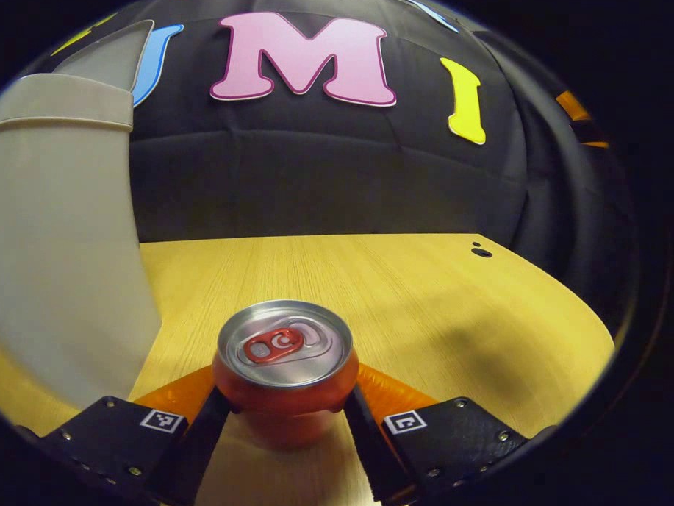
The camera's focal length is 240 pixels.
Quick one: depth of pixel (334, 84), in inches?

The camera is 13.5in from pixel (334, 84).

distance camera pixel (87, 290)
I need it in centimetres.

Around 9.8cm.

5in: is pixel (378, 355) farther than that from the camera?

yes

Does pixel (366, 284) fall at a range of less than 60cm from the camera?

yes

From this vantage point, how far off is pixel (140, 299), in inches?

Depth: 7.2in.

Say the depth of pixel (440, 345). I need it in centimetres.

It's roughly 24.2cm from the lens.

